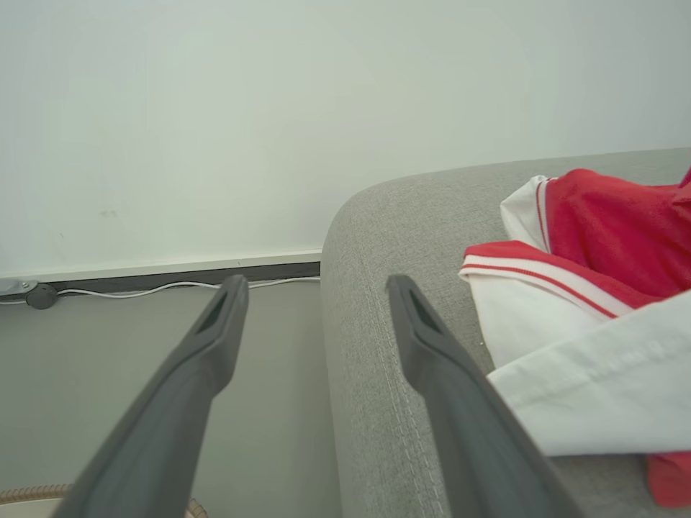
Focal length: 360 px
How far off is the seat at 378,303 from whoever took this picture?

The seat at 378,303 sits about 25.9 centimeters away.

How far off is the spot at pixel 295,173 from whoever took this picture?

The spot at pixel 295,173 sits about 66.3 centimeters away.

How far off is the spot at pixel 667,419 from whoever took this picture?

The spot at pixel 667,419 sits about 12.2 centimeters away.

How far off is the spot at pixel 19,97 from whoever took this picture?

The spot at pixel 19,97 sits about 52.5 centimeters away.

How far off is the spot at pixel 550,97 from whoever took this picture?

The spot at pixel 550,97 sits about 62.6 centimeters away.

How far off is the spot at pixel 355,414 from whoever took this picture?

The spot at pixel 355,414 sits about 23.0 centimeters away.

